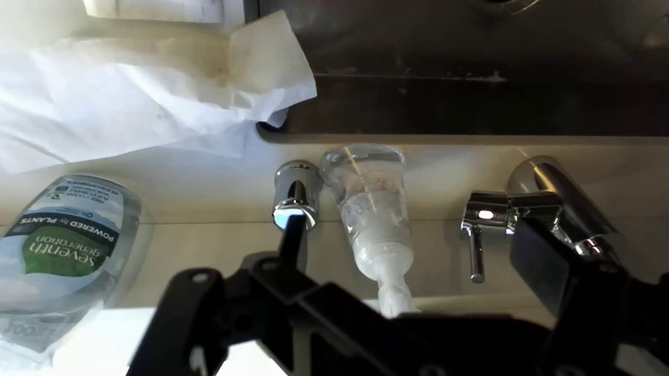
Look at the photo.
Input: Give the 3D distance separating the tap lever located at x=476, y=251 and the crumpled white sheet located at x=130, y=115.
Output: My estimate is 28.4cm.
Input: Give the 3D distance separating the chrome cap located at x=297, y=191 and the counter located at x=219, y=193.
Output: My estimate is 8.9cm.
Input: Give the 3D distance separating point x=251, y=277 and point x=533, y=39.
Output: My estimate is 51.3cm.
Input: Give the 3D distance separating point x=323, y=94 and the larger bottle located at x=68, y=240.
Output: My estimate is 28.8cm.
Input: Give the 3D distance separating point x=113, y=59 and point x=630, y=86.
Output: My estimate is 62.0cm.
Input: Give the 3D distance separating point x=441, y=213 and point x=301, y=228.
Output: My estimate is 30.7cm.
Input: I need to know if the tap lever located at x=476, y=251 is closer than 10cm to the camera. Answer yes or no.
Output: no
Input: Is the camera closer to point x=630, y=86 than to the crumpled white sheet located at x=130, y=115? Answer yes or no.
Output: no
